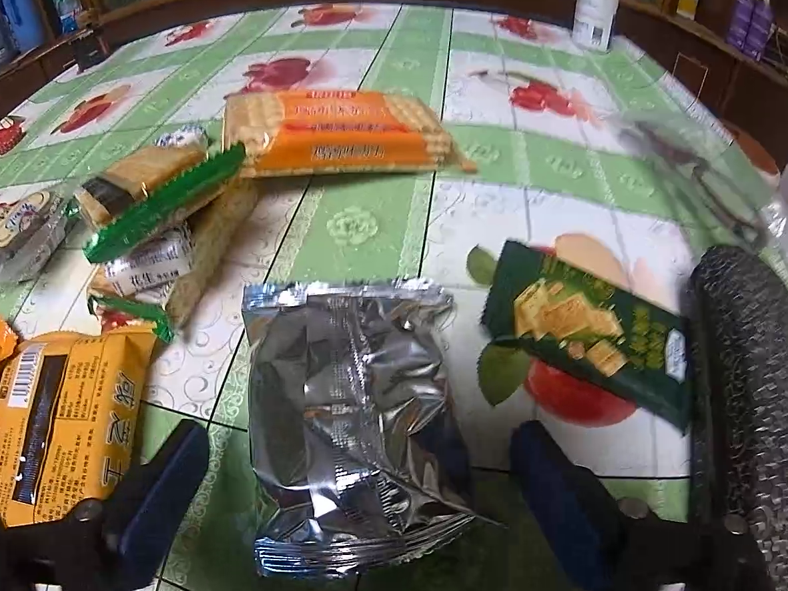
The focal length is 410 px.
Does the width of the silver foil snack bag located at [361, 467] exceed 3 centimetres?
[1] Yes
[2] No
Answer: [1] Yes
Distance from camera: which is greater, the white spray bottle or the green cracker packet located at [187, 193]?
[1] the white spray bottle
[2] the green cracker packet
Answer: [1] the white spray bottle
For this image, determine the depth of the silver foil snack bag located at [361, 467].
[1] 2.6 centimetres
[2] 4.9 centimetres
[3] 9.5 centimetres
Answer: [3] 9.5 centimetres
